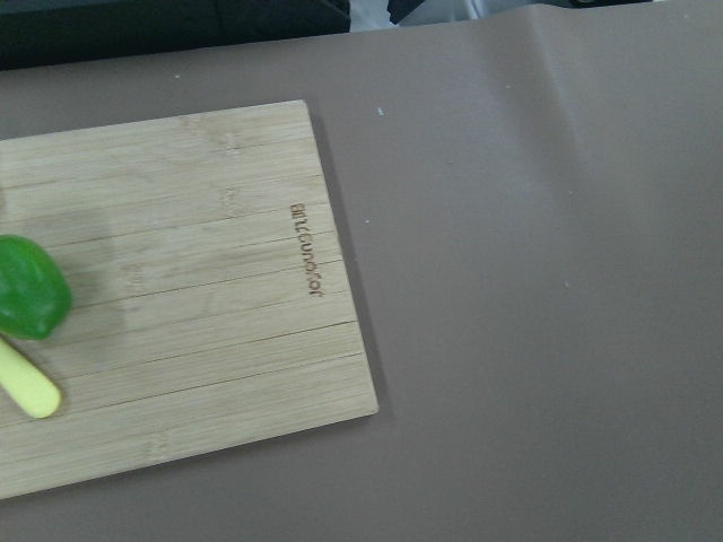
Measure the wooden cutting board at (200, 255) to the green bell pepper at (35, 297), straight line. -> 102mm
